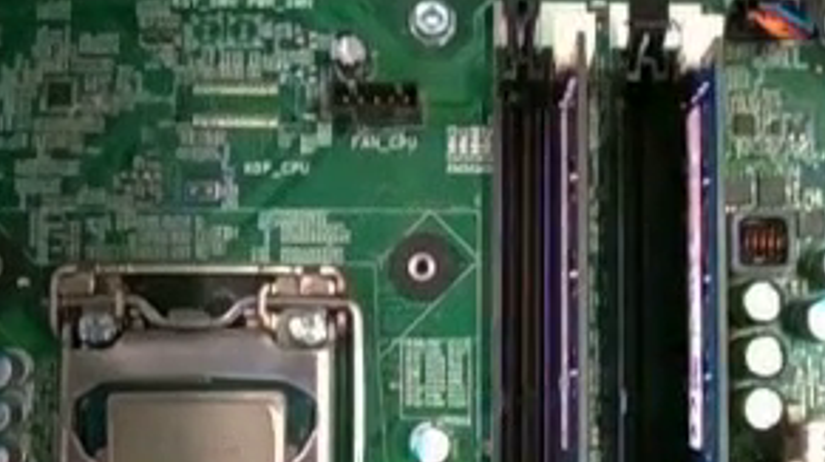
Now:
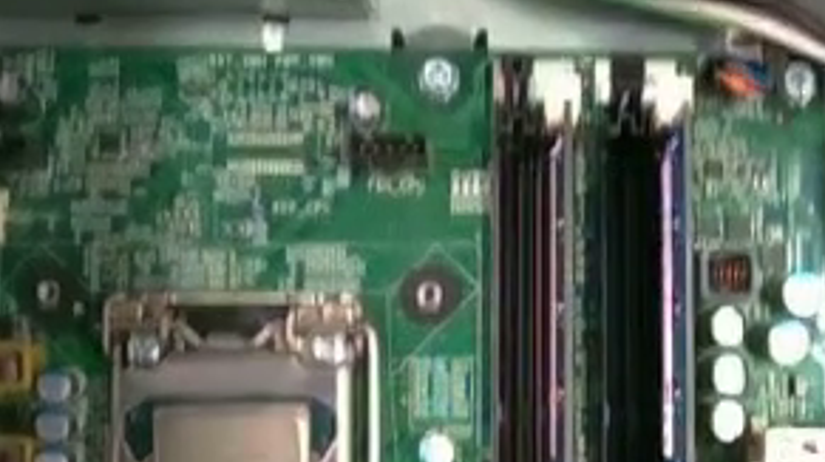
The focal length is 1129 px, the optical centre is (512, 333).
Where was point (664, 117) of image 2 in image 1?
[691, 59]
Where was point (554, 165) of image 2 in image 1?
[564, 115]
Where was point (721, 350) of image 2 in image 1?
[754, 329]
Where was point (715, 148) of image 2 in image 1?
[746, 101]
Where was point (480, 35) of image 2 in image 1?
out of view
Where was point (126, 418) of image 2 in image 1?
[75, 406]
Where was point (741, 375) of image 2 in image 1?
[777, 358]
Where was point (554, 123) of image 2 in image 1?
[564, 66]
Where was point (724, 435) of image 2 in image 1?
[759, 424]
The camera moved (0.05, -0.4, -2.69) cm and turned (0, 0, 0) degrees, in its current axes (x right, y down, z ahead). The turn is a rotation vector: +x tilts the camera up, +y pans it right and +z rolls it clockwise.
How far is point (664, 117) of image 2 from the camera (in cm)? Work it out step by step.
Same point in image 1: (691, 59)
Lens distortion: small
Corrected for the turn = (691, 59) rotated by (0, 0, 0) degrees = (691, 59)
Disparity in y = 59 - 117 = -58 px
Pixels from centre = 59 - 333 = -274 px
Depth = (focal length * move down - pixels from centre * move ahead) / disparity = (1129 * (-0.4) - (-274) * (-2.69)) / (-58) = (-451.6 - 737.06) / (-58) = -1188.66 / (-58) = 20.5 cm
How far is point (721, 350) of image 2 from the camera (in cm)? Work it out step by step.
Same point in image 1: (754, 329)
Lens distortion: small
Corrected for the turn = (754, 329) rotated by (0, 0, 0) degrees = (754, 329)
Disparity in x = 754 - 721 = 33 px
Pixels from centre = 754 - 512 = 242 px
Depth = (focal length * move right - pixels from centre * move ahead) / disparity = (1129 * 0.05 - 242 * (-2.69)) / 33 = (56.45 - (-650.98)) / 33 = 707.43 / 33 = 21.4 cm
